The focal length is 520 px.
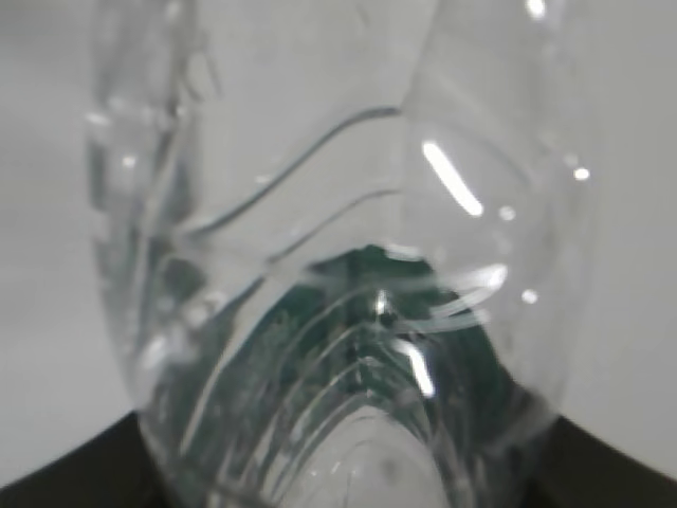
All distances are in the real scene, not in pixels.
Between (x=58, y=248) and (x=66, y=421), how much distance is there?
9.7 centimetres

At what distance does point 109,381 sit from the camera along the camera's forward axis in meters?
0.28

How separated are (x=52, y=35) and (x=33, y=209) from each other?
0.217 feet

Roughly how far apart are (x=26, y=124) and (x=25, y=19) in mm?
36

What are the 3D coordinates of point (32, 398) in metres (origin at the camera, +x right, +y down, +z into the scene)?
(-0.140, 0.074, 0.237)

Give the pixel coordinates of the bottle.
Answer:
(339, 266)

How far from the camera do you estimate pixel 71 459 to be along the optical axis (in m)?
0.07

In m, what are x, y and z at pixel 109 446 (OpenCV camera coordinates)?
(-0.032, 0.029, 0.072)

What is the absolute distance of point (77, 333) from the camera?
0.813 feet

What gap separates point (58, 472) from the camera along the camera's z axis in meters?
0.07

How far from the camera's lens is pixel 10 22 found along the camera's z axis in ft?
0.57

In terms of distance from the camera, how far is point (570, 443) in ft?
0.24

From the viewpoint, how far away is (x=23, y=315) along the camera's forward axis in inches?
8.61

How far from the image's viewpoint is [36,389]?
238 millimetres
